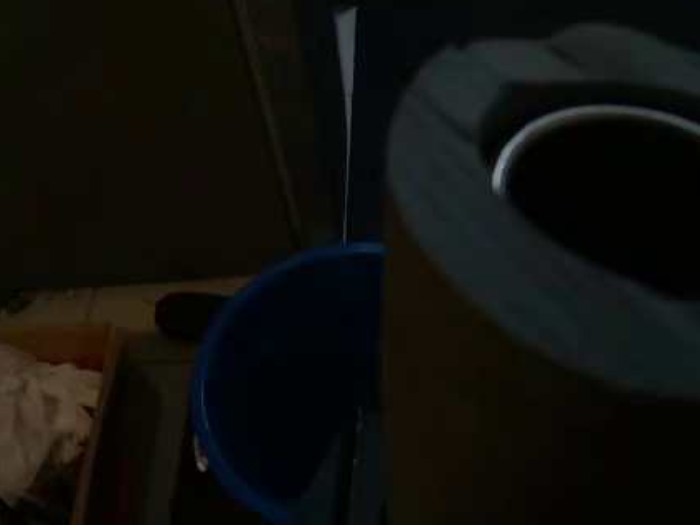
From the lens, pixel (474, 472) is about 0.05 meters away.
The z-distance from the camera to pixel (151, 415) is 0.89 meters.
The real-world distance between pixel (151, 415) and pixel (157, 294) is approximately 0.20 meters.
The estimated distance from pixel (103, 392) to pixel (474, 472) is 0.77 meters.
